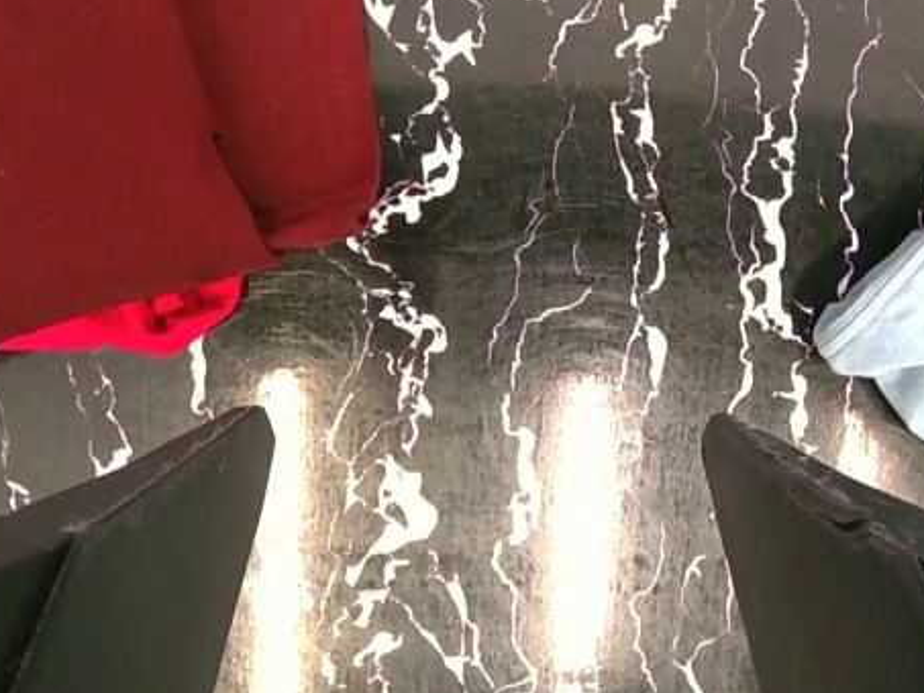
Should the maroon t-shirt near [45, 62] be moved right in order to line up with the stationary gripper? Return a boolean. True
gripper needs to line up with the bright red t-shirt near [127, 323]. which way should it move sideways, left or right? Left.
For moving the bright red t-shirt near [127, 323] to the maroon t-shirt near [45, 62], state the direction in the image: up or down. Up.
